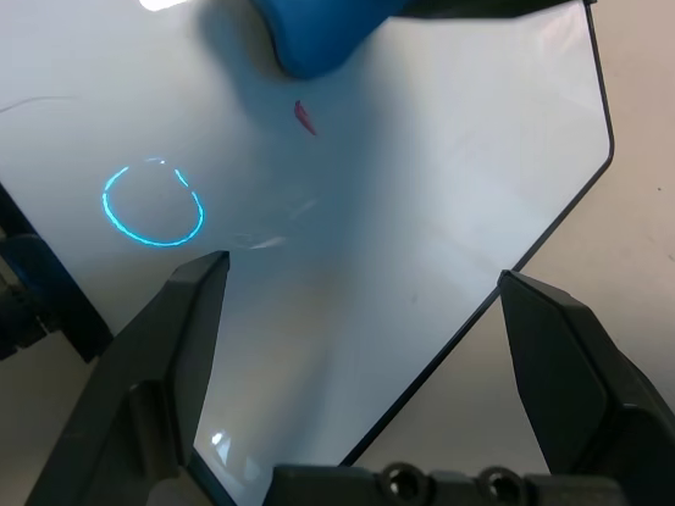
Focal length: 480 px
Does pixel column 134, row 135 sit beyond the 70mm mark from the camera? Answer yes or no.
yes
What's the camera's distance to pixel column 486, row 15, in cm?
around 16.2cm
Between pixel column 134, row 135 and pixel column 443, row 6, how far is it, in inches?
around 4.4in
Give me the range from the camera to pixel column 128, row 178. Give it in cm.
around 13.0cm
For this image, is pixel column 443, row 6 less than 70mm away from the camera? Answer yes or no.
no
